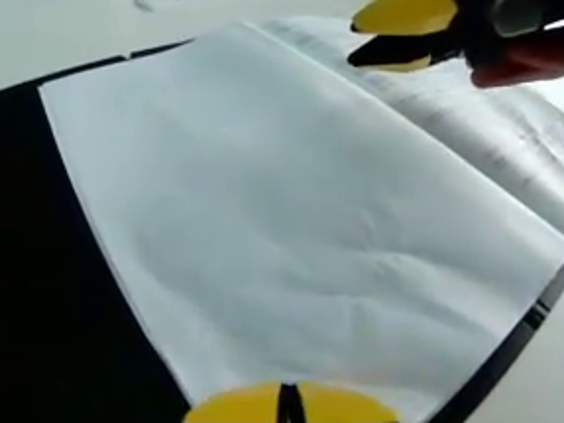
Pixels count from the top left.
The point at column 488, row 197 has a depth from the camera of 7.9 inches.
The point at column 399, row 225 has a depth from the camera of 7.1 inches.
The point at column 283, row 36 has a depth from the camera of 12.7 inches.
